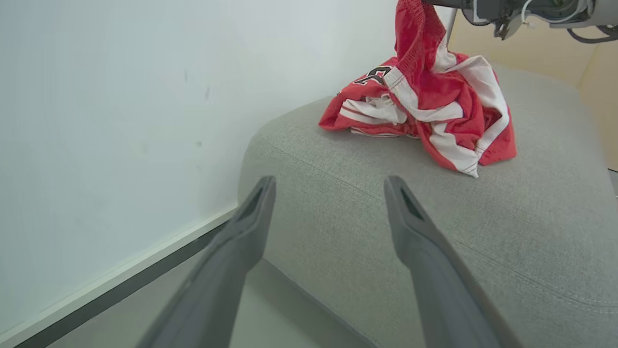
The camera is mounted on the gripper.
Operator: Does the spot at (581, 309) lie farther from the camera than the clothing seen at (440, 107)? Answer in JSON.
Robot: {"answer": false}
Operator: Give me the depth of the spot at (154, 17). Use cm. Answer in JSON.
Robot: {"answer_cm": 39.0}
Operator: the spot at (129, 330) vs the seat seen at (474, 230), which is further away
Answer in JSON.
Robot: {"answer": "spot at (129, 330)"}
Operator: quick q: the spot at (95, 343) farther from cam than the spot at (504, 300)? Answer in JSON.
Robot: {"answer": true}
Operator: Looking at this photo, is the spot at (211, 187) or the spot at (285, 215) farther from where the picture was taken? Answer in JSON.
Robot: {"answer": "spot at (211, 187)"}
